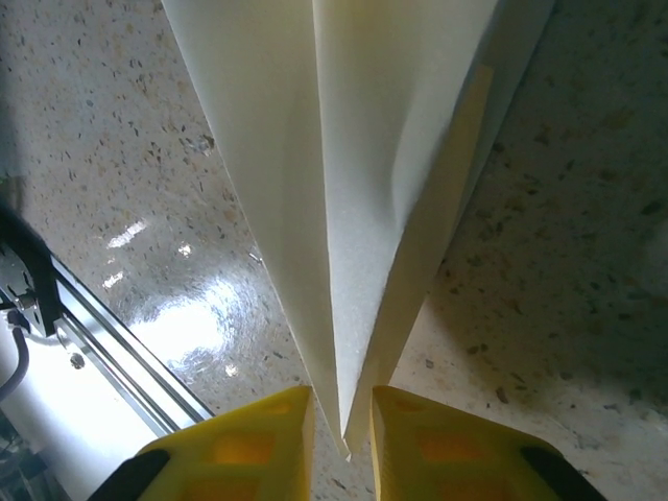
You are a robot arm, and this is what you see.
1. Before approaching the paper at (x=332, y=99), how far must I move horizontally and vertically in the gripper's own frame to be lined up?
left by 0.002 meters, up by 0.065 meters
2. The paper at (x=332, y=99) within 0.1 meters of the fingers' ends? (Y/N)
Y
